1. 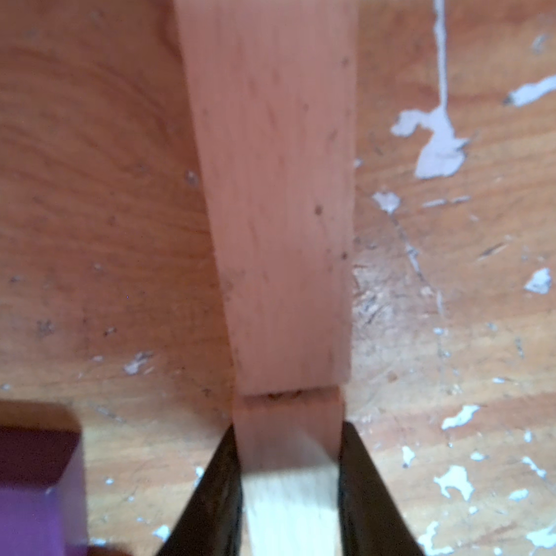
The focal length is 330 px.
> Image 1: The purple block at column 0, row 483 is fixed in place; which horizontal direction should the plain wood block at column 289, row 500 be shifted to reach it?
Left.
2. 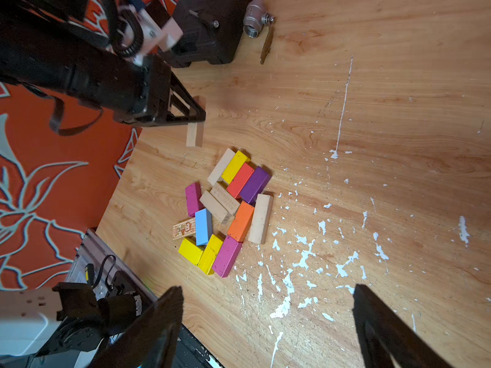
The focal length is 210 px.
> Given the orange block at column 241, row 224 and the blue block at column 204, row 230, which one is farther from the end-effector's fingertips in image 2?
The blue block.
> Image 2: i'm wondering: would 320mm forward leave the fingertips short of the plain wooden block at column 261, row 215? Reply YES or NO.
NO.
